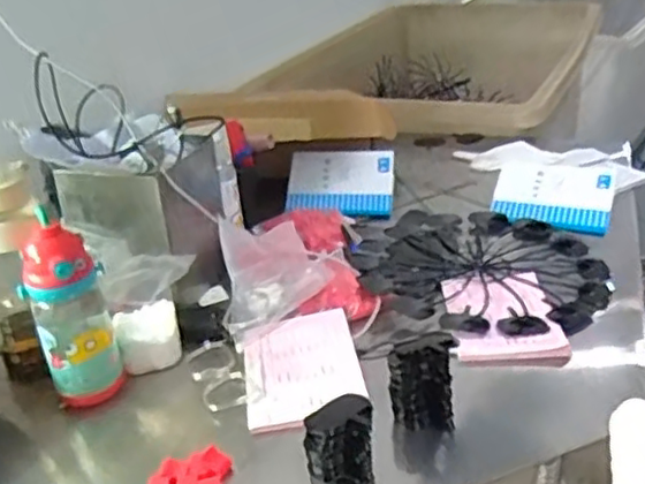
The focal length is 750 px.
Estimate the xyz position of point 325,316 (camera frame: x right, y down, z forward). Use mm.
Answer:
(3, 89, 900)

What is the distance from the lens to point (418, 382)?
0.71 metres

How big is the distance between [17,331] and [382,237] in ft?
1.68

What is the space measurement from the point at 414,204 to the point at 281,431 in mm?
551

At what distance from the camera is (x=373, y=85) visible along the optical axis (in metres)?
2.20

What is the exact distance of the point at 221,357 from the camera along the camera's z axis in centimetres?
87.7

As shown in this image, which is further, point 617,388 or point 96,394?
point 617,388

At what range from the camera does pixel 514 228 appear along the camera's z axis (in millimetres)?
1121

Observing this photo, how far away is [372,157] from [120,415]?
2.048 ft

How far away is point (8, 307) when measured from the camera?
0.97 metres

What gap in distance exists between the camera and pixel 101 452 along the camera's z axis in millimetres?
762

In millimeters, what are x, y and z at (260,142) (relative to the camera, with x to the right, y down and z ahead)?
(-96, -156, 1172)

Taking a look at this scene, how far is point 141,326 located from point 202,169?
265mm

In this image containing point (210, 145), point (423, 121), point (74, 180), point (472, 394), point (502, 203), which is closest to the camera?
point (74, 180)

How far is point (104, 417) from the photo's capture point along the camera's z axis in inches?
32.04

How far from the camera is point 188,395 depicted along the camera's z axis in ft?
2.76

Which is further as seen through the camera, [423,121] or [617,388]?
[617,388]

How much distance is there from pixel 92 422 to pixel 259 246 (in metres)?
0.33

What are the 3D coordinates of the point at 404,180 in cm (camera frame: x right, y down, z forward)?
(14.3, -10.7, 130.0)

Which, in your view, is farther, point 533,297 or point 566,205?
point 566,205

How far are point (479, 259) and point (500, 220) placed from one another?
0.15m

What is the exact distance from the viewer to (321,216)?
3.728 ft

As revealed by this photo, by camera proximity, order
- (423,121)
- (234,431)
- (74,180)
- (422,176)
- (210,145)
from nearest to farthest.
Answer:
1. (234,431)
2. (74,180)
3. (210,145)
4. (422,176)
5. (423,121)
